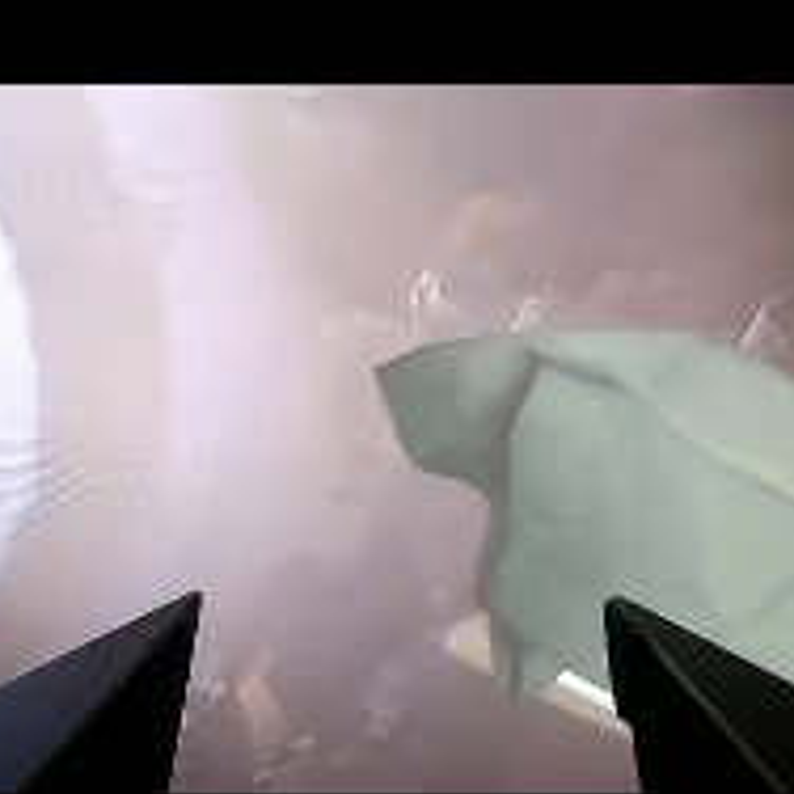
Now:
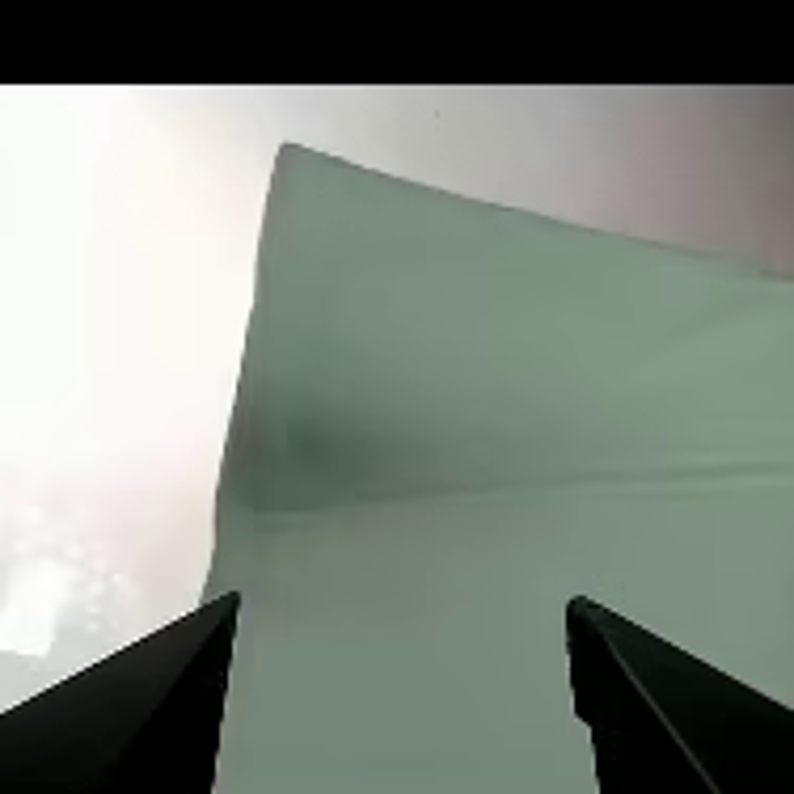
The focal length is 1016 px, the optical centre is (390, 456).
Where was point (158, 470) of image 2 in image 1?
out of view
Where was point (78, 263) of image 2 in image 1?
out of view
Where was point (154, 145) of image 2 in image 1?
out of view
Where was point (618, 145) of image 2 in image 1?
out of view
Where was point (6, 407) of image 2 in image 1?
out of view
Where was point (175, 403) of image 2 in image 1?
out of view
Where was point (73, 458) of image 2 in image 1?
out of view
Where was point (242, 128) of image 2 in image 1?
out of view
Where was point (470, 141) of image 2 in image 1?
out of view
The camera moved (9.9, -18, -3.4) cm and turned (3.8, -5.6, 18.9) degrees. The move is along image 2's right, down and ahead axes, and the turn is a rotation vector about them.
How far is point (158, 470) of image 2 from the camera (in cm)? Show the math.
In image 1: out of view, so can't triangulate
Estimated depth ≈ 29.5 cm
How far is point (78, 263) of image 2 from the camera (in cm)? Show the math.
In image 1: out of view, so can't triangulate
Estimated depth ≈ 27.8 cm
